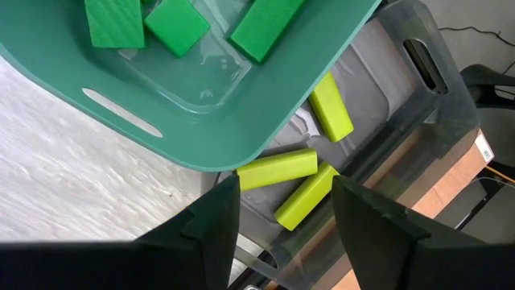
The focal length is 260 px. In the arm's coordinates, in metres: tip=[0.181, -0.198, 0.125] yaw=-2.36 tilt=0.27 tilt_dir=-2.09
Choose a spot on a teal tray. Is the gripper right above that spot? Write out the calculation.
Teal tray: pixel (215, 101)
Spot straight below the gripper: (253, 151)
Error right in the image ≈ -0.015 m
Error up in the image ≈ 0.020 m
Image right, in the arm's axes = (cos(yaw), sin(yaw)) = (cos(-2.36), sin(-2.36)) = (-0.710, -0.704)
Image up, in the arm's axes = (-sin(yaw), cos(yaw)) = (0.704, -0.710)
Move = error right × image right + error up × image up = -0.015 × (-0.710, -0.704) + 0.020 × (0.704, -0.710) = (0.025, -0.004) m
Goal = tip + move = (0.181, -0.198) + (0.025, -0.004) = (0.206, -0.202) m
Length of the move = √(0.025² + (-0.004)²) = 0.025 m
Lined up (within 0.02 m)? 0.025 ≥ 0.02, so no
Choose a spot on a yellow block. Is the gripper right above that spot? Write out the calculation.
Yellow block: pixel (310, 193)
Spot straight below the gripper: (253, 151)
Error right in the image ≈ 0.074 m
Error up in the image ≈ -0.072 m
Image right, in the arm's axes = (cos(yaw), sin(yaw)) = (cos(-2.36), sin(-2.36)) = (-0.710, -0.704)
Image up, in the arm's axes = (-sin(yaw), cos(yaw)) = (0.704, -0.710)
Move = error right × image right + error up × image up = 0.074 × (-0.710, -0.704) + (-0.072) × (0.704, -0.710) = (-0.103, -0.001) m
Goal = tip + move = (0.181, -0.198) + (-0.103, -0.001) = (0.078, -0.199) m
Length of the move = √((-0.103)² + (-0.001)²) = 0.103 m
Lined up (within 0.02 m)? 0.103 ≥ 0.02, so no
